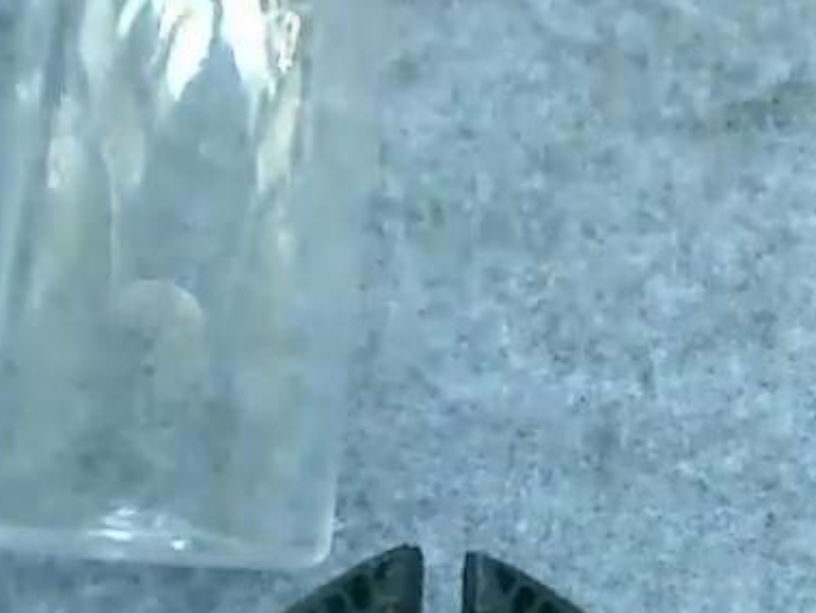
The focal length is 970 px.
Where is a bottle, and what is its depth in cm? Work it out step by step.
Position in the image: (147, 415)
Edge pixels: (5, 193), (357, 235)
Size in pixels = √((357 - 5)² + (235 - 193)²) = 354 px
True size ≈ 4.8 cm
Distance from the camera = focal length · true size / size in pixels = 970 · 4.8 / 354 = 13.2 cm
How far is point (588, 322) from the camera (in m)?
0.14
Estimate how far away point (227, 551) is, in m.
0.13
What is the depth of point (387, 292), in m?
0.14
